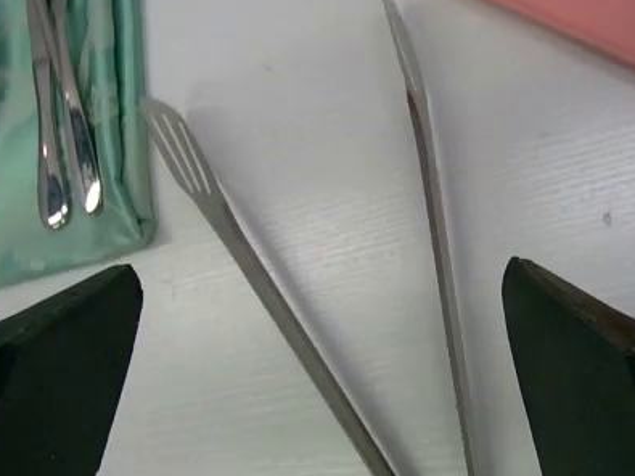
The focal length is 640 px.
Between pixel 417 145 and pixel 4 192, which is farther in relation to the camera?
pixel 4 192

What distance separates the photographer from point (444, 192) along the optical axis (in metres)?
0.285

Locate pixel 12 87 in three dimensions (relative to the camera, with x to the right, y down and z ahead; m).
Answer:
(-0.174, -0.086, 0.362)

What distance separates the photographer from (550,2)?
0.893 ft

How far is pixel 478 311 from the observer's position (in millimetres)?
277

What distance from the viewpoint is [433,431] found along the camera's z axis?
11.03 inches

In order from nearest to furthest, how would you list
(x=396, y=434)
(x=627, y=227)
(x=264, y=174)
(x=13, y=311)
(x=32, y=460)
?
(x=32, y=460) < (x=627, y=227) < (x=396, y=434) < (x=264, y=174) < (x=13, y=311)

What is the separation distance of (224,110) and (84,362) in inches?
8.63

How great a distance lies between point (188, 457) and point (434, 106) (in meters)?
0.205

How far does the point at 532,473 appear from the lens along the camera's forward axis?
0.265 m

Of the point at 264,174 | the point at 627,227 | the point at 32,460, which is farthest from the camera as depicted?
the point at 264,174

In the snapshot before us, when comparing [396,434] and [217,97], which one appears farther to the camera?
[217,97]

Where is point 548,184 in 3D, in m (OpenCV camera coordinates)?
(0.100, -0.023, 0.270)

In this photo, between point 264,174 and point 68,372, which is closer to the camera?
point 68,372

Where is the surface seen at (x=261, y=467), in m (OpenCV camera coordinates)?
(-0.026, 0.107, 0.305)

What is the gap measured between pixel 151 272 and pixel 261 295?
62 millimetres

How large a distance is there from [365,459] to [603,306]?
7.76 inches

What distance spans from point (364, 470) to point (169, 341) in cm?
11.4

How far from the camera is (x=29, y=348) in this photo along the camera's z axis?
10.3cm

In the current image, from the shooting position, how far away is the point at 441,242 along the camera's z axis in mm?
284

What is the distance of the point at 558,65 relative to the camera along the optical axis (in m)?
0.271

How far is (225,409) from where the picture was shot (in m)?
0.313

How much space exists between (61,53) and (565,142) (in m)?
0.266
